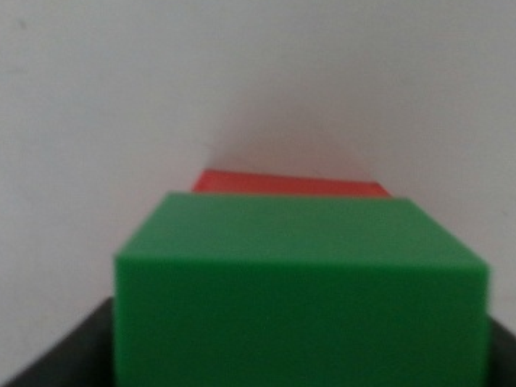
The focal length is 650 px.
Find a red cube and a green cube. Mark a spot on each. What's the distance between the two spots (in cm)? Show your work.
Red cube: pixel (289, 184), depth: about 18.2 cm
Green cube: pixel (300, 334), depth: about 9.1 cm
Difference in the image plane: about 1.9 cm
Depth difference = 18.2 - 9.1 = 9.1 cm
Total distance = sqrt(difference in the image plane^2 + depth difference^2) = sqrt(1.9^2 + 9.1^2) = 9.3 cm
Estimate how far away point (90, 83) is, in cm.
18.2
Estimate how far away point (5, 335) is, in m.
0.195
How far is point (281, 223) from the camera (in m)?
0.124
